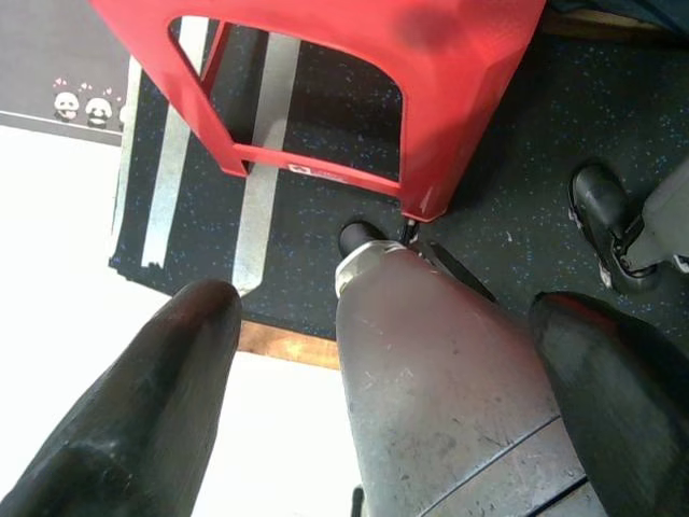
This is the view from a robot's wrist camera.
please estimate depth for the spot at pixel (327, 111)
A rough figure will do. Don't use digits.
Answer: twenty-four inches
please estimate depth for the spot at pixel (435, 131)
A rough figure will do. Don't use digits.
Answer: twelve inches
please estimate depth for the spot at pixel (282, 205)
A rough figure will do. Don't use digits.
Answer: twenty-five inches
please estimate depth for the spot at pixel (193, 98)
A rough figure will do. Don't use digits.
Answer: fifteen inches
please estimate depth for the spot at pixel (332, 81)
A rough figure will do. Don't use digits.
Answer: twenty-four inches
